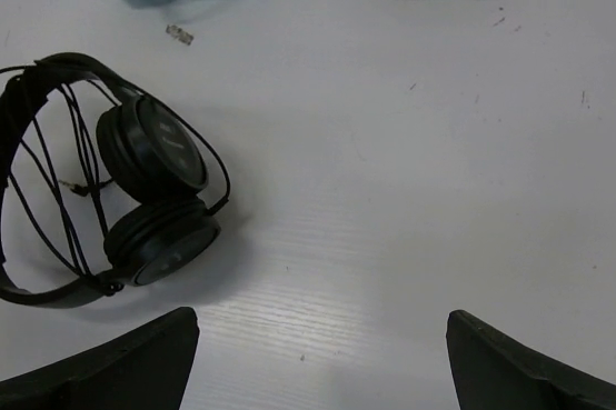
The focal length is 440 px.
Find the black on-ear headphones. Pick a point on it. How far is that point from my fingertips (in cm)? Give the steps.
Where the fingertips would meet: pixel (319, 319), depth ≈ 14.9 cm
Black on-ear headphones: pixel (150, 155), depth ≈ 24.1 cm
Ahead = object depth - fingertip depth = 24.1 - 14.9 = 9.2 cm
Right of the fingertips ≈ -9.8 cm
Down from the fingertips ≈ -7.9 cm
Total distance = sqrt(ahead^2 + right^2 + down^2) = sqrt(9.2^2 + (-9.8)^2 + (-7.9)^2) = 15.6 cm
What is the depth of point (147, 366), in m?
0.111
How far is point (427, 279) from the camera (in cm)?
28.4
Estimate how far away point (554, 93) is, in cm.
29.9
